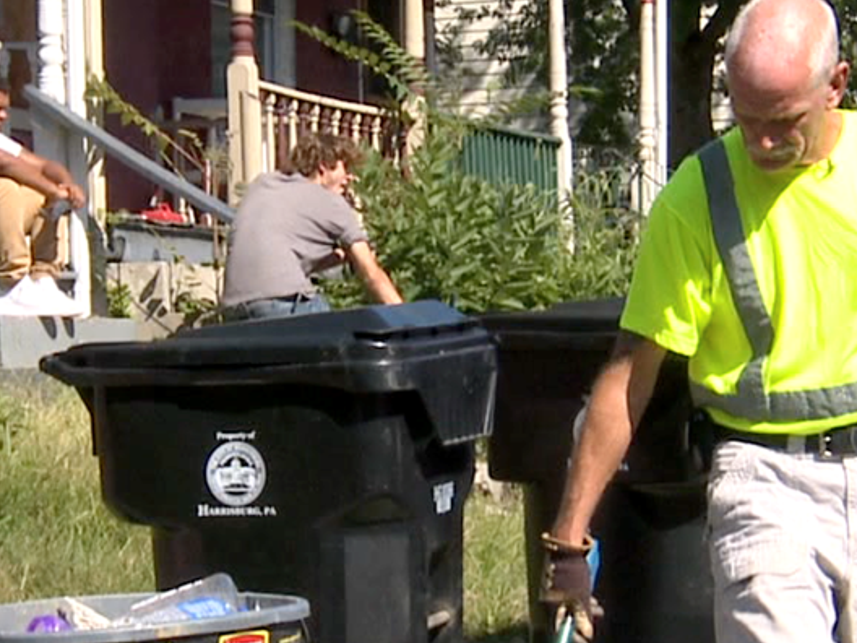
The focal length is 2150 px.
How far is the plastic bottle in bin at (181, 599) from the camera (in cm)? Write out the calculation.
Edges: (117, 621), (235, 585)
True size ≈ 24.2 cm
Apparent size = √((235 − 117)² + (621 − 585)²) = 123 px
Distance from the camera = focal length × true size / apparent size = 2150 × 24.2 / 123 = 423.0 cm
